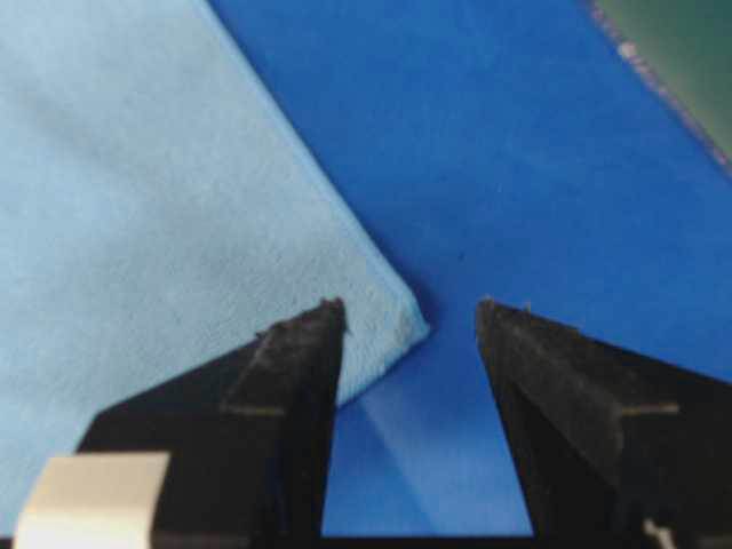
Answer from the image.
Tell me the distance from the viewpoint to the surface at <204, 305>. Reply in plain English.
0.251 meters from the camera.
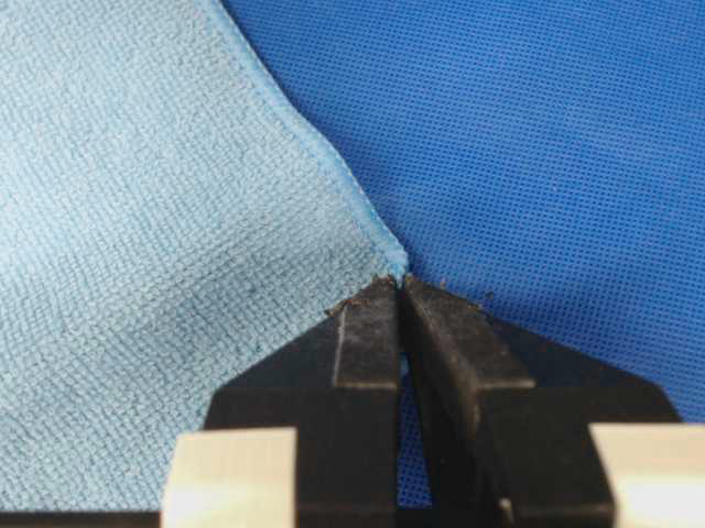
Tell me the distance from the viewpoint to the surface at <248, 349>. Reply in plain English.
0.165 meters from the camera.
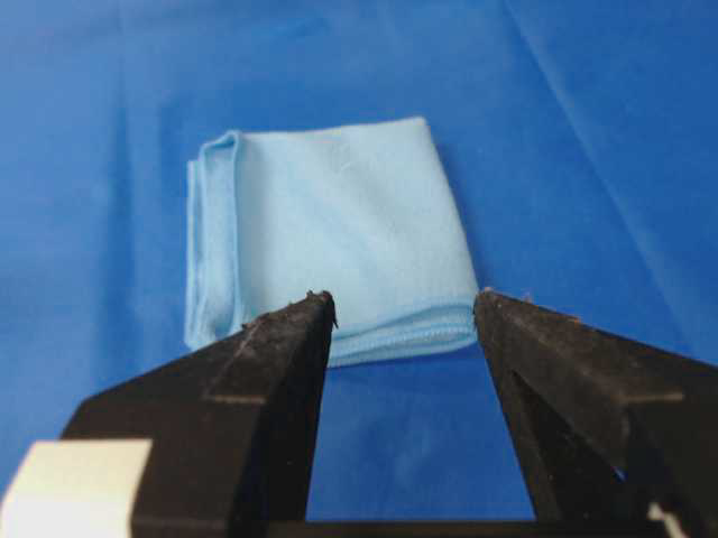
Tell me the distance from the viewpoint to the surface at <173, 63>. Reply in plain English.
0.517 meters from the camera.
